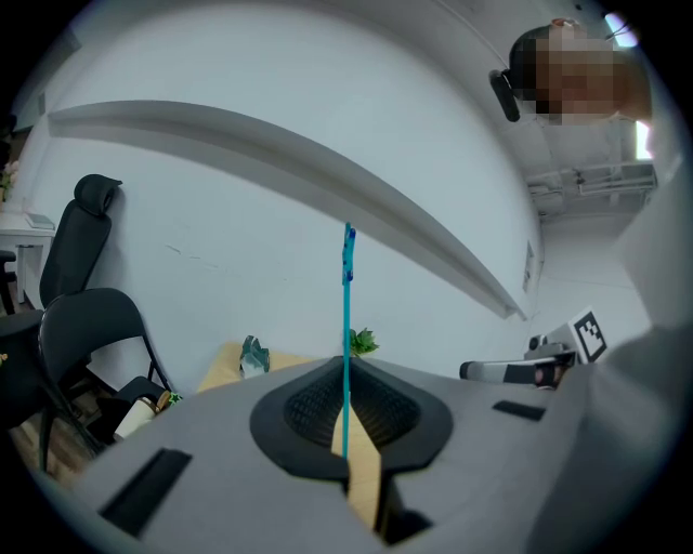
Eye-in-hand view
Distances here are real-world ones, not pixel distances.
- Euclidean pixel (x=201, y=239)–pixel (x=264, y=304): 34.6cm
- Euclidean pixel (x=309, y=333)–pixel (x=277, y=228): 44.3cm
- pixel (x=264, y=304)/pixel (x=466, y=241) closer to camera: pixel (x=264, y=304)
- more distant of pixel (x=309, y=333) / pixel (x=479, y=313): pixel (x=479, y=313)
